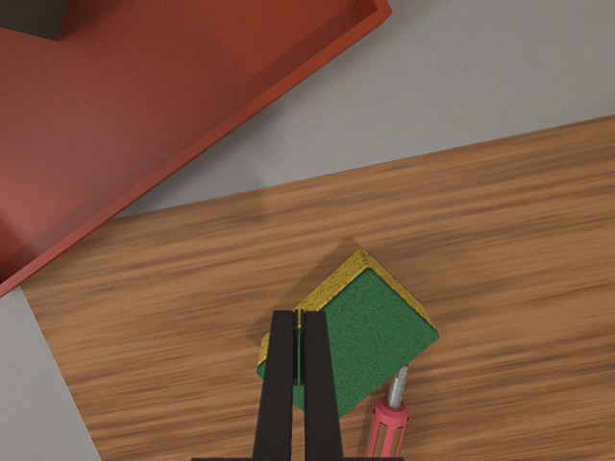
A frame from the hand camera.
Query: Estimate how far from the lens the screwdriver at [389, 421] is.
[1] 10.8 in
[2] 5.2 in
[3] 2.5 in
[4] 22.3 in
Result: 1
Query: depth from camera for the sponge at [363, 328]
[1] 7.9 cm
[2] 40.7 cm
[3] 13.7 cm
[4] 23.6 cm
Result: 4
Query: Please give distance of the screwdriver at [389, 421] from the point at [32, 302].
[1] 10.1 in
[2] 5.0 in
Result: 1
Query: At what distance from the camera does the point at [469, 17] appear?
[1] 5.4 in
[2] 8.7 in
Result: 2
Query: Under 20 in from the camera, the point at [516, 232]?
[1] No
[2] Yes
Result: 2
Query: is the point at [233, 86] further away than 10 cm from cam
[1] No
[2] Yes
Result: 2
